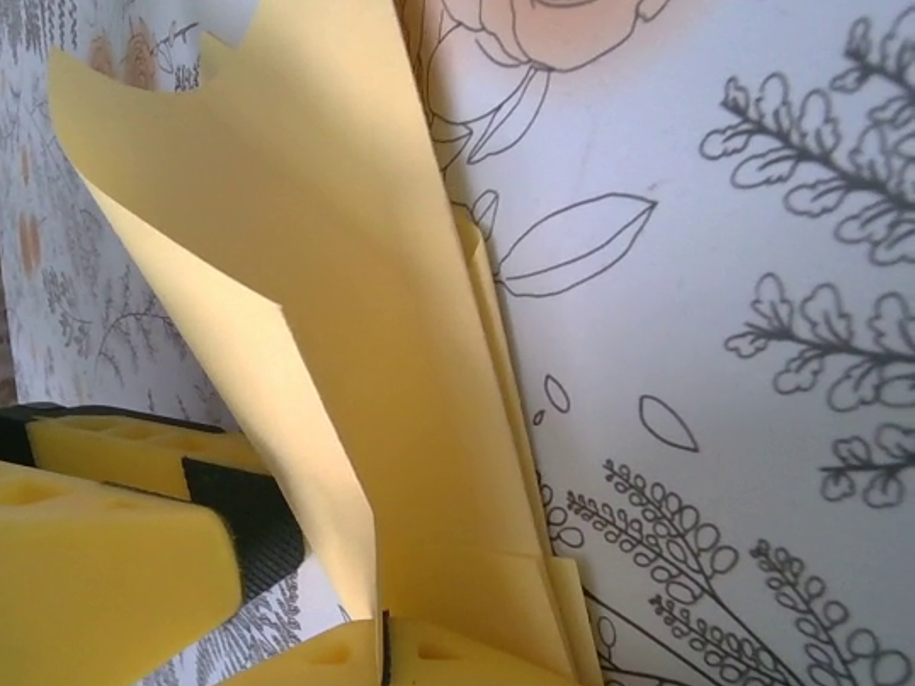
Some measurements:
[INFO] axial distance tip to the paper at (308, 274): 2 centimeters
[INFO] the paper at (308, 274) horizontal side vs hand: Left
